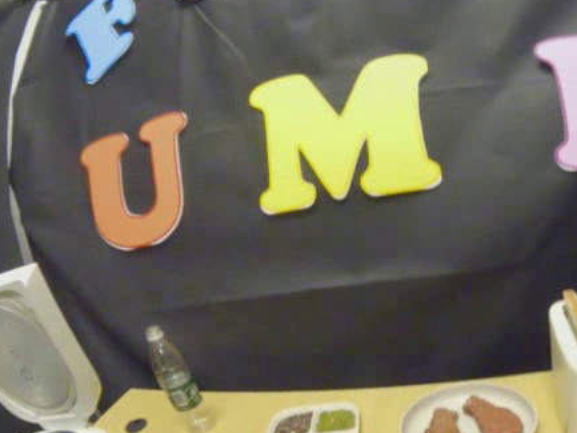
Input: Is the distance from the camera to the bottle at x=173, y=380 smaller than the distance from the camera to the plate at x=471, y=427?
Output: No
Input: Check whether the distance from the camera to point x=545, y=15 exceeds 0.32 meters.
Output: Yes
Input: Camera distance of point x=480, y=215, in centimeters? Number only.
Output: 72.2
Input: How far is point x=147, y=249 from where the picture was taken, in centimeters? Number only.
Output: 98.4
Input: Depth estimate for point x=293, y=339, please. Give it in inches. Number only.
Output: 34.4
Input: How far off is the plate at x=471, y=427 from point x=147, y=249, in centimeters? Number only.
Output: 80.6
